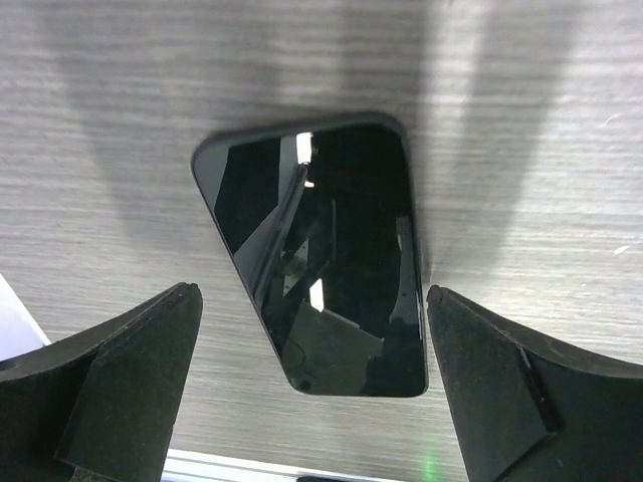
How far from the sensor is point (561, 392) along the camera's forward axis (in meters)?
0.068

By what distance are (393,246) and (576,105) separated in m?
0.069

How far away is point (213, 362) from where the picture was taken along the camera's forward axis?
217mm

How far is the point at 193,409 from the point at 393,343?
15.5 centimetres

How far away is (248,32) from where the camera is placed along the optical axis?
11.0 centimetres

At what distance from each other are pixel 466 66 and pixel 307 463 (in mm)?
277

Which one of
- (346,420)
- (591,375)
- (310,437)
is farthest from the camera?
(310,437)

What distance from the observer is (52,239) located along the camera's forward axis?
0.174m

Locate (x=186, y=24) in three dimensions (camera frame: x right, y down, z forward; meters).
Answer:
(-0.039, -0.062, 0.111)

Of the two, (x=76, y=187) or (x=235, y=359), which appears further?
(x=235, y=359)

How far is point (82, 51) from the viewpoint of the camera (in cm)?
12.0

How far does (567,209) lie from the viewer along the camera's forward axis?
0.423 feet

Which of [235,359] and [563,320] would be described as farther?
[235,359]

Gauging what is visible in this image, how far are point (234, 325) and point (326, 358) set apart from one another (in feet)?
0.156

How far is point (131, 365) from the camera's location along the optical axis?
0.305 feet

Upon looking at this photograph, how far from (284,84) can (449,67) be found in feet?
0.155

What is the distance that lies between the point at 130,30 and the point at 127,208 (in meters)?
0.068

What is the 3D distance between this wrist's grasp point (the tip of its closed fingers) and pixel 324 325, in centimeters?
3.1

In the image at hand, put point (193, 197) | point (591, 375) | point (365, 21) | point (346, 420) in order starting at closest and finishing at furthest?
point (591, 375)
point (365, 21)
point (193, 197)
point (346, 420)

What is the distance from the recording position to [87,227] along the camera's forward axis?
0.166 meters

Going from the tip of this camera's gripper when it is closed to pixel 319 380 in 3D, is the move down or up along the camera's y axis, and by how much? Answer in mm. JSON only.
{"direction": "down", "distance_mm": 51}

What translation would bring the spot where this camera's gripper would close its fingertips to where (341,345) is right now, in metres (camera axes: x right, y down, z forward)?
(0.012, 0.029, 0.032)

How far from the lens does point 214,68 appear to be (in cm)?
11.7

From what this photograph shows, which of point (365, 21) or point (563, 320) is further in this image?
point (563, 320)

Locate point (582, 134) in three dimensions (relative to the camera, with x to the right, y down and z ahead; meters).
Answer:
(0.075, -0.032, 0.113)

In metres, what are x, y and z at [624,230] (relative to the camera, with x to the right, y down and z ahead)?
(0.101, -0.004, 0.130)

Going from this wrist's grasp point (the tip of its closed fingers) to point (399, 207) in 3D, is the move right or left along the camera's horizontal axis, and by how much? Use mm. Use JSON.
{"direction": "right", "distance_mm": 29}
